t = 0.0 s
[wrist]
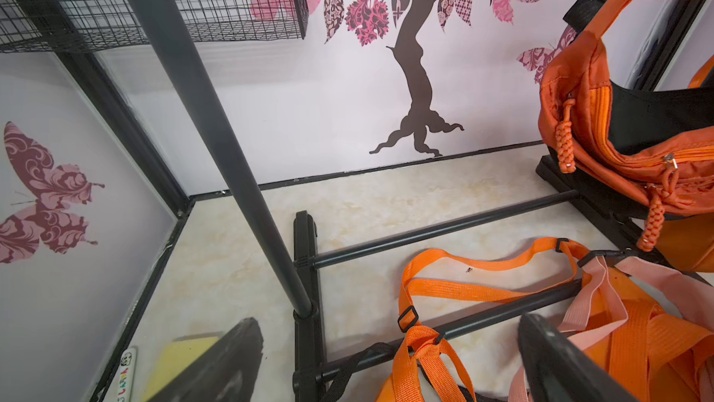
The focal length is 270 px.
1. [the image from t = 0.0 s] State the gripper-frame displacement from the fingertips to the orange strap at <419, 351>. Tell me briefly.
I'd say 0.040 meters to the right, 0.222 meters down and 0.136 meters forward.
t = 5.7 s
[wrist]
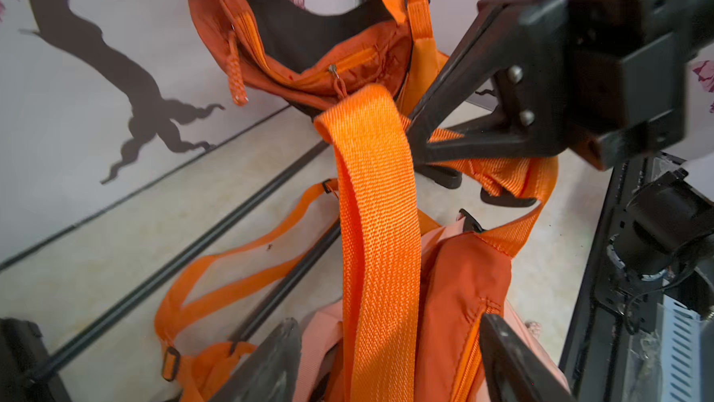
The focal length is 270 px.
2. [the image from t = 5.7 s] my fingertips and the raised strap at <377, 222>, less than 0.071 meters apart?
Yep.
